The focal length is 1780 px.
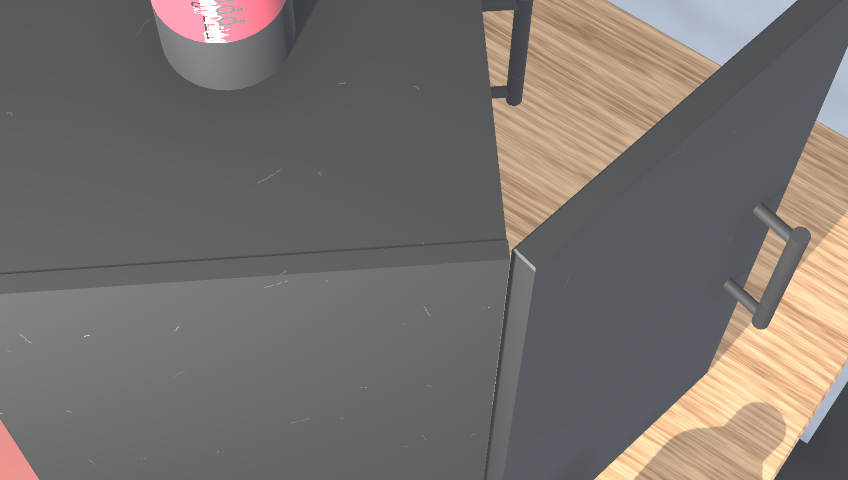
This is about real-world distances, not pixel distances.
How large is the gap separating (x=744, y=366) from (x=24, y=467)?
1.721 ft

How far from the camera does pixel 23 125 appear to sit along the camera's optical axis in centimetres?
77.1

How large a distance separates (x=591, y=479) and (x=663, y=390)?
9.2cm

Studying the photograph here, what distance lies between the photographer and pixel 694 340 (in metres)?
1.16

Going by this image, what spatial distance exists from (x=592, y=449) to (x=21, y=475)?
40.9cm

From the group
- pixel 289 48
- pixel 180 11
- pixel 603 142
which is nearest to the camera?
pixel 180 11

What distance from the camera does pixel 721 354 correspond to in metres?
1.30

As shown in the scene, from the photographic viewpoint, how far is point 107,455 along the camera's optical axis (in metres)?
0.94

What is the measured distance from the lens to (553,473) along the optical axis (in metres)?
1.12

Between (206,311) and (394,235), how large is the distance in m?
0.09

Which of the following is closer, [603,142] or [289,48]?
[289,48]

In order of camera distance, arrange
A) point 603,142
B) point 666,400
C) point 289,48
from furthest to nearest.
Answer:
point 603,142, point 666,400, point 289,48

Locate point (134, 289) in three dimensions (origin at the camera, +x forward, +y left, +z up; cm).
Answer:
(74.4, 12.1, -2.1)

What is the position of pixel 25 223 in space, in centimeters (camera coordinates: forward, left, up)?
(75.2, 16.9, 0.7)

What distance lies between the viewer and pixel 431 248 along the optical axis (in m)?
0.75

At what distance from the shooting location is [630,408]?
116.0 cm

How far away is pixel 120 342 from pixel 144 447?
0.15 meters

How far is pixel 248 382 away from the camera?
855 millimetres

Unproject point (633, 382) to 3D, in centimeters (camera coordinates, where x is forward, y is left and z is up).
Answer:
(110.0, -13.0, -8.8)

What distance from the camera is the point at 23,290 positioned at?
0.74 metres

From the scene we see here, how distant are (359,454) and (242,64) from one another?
286mm

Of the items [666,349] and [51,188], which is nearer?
[51,188]

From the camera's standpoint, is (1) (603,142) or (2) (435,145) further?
(1) (603,142)
